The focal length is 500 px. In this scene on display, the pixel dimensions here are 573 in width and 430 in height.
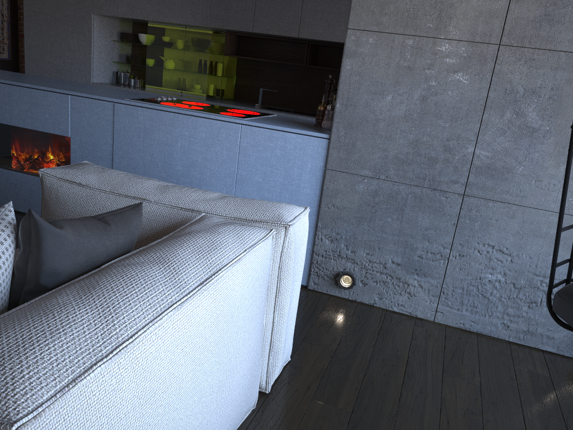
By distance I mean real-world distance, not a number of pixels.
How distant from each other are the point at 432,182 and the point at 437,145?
0.18 meters

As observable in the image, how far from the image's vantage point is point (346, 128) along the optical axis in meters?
2.43

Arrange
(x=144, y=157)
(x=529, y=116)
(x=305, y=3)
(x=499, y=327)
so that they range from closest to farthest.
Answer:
(x=529, y=116)
(x=499, y=327)
(x=144, y=157)
(x=305, y=3)

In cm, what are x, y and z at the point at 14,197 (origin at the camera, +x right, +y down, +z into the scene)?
(-178, -14, 325)

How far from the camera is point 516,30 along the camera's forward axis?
2.10m

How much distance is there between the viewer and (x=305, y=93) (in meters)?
5.50

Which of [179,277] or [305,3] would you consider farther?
[305,3]

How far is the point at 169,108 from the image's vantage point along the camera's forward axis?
273 cm

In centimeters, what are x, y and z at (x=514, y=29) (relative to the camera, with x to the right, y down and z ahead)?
(96, -80, 210)

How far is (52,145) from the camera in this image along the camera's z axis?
307cm

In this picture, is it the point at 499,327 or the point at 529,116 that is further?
the point at 499,327

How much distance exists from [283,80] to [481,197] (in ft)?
12.1

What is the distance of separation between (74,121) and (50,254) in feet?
7.00

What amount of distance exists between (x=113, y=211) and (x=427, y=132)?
1525mm

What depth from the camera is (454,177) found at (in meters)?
2.32

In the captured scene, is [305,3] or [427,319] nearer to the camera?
[427,319]

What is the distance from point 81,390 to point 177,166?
212 centimetres

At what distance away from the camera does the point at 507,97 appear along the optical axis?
7.11 ft

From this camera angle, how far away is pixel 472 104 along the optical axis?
7.29 feet

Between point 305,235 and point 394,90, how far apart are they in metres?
0.94

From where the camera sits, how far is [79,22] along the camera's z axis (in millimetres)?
5413

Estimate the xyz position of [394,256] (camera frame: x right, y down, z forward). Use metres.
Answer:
(0.55, 0.19, 2.50)

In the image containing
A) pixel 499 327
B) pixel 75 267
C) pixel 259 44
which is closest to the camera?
pixel 75 267
